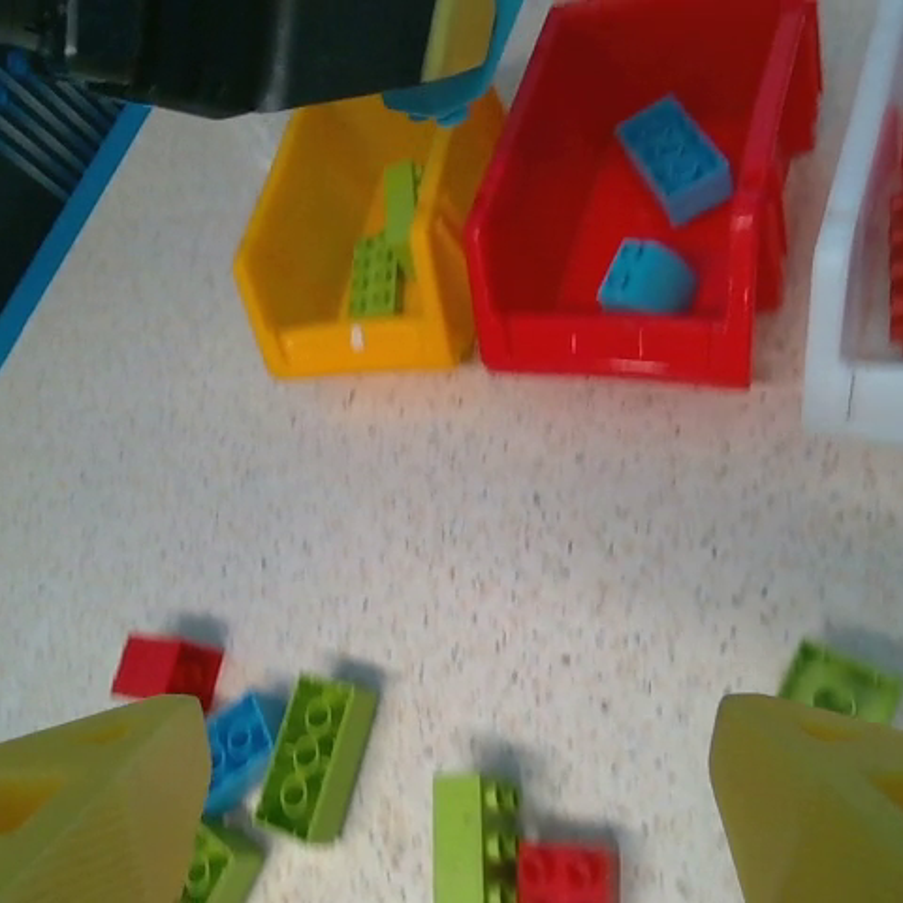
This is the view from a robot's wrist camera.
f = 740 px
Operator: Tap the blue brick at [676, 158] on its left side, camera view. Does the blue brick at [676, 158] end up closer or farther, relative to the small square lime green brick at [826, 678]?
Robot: Closer.
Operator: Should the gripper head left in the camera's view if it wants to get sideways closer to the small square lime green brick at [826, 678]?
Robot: No.
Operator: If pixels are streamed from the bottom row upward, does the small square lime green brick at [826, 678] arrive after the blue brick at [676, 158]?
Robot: No.
